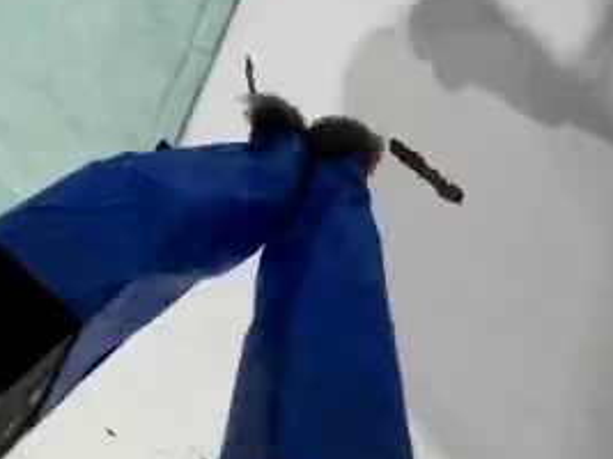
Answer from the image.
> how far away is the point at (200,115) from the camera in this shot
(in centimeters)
about 22.3 cm
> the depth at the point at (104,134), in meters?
about 0.246 m
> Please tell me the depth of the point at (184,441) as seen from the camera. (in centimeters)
about 25.0 cm
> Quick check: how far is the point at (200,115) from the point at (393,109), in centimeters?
about 5.0 cm
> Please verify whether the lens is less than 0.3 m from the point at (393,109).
yes
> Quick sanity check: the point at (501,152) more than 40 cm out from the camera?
no
